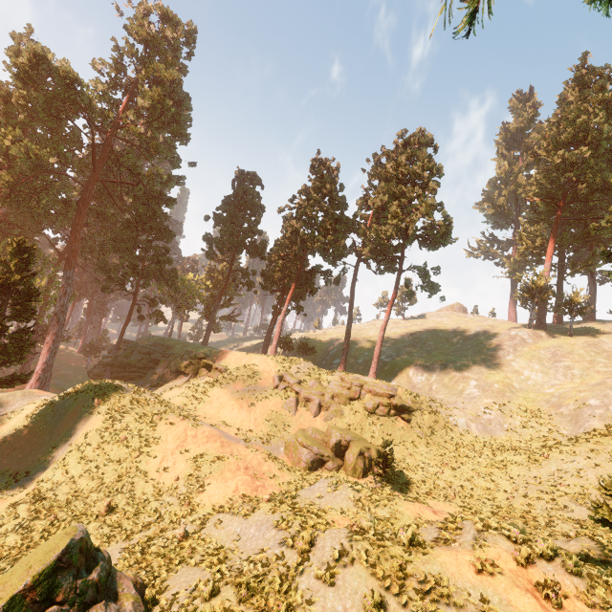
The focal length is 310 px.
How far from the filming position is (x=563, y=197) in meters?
54.8

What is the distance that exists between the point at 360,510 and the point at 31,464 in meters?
23.8

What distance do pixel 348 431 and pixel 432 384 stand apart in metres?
16.9

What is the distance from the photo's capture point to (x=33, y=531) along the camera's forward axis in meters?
15.1

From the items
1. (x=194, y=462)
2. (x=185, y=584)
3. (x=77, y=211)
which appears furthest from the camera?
(x=77, y=211)

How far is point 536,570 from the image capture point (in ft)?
29.6

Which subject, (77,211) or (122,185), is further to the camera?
(122,185)

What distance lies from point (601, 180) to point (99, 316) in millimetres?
99866

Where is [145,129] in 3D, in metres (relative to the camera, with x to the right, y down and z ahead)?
(-22.75, -25.06, 43.47)

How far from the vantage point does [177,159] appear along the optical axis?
42.6 m

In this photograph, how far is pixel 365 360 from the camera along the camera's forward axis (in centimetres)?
4956

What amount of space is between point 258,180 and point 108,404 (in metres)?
40.8

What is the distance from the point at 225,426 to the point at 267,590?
783 inches

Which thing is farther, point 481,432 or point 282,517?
point 481,432

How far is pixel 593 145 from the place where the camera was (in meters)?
54.3

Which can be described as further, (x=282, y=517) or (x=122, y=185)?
(x=122, y=185)

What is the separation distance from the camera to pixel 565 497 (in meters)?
19.1

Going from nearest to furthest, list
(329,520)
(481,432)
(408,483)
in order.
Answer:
(329,520) < (408,483) < (481,432)

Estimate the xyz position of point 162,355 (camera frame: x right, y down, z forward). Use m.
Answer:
(-20.84, 7.13, 44.31)

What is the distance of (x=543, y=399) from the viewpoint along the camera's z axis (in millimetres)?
32406

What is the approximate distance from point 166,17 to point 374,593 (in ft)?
214

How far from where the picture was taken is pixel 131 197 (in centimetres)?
4428

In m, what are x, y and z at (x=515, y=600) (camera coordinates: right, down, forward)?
(5.36, 7.50, 7.81)
